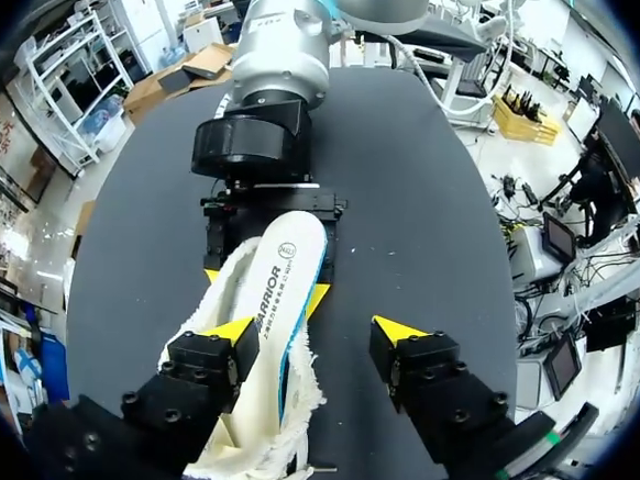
Tell me the distance between the point at <478, 147> and the point at <194, 337>. Report lengths in millimeters. Number only.
1857
Tell me the distance between the point at <279, 207> and the point at <150, 289>. Report lengths in millimeters. Number only.
201
Tell me the distance between the point at <238, 163> and the point at <510, 252>. Report lengths in millimeters. Number only.
1082
